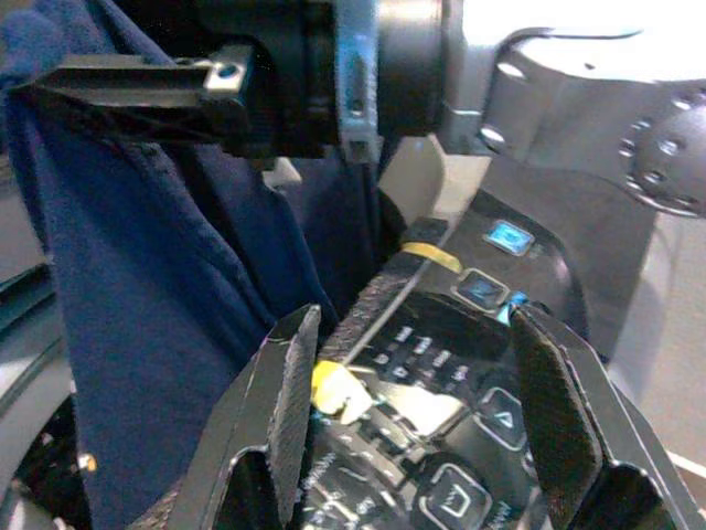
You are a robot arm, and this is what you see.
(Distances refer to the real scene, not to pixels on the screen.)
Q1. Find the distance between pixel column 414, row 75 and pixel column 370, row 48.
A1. 1.6cm.

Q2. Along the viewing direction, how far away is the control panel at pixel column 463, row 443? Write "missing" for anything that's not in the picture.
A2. 12.4cm.

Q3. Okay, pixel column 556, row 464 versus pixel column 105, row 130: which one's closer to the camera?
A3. Pixel column 556, row 464.

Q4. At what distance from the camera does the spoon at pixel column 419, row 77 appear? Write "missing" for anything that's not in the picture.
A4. missing

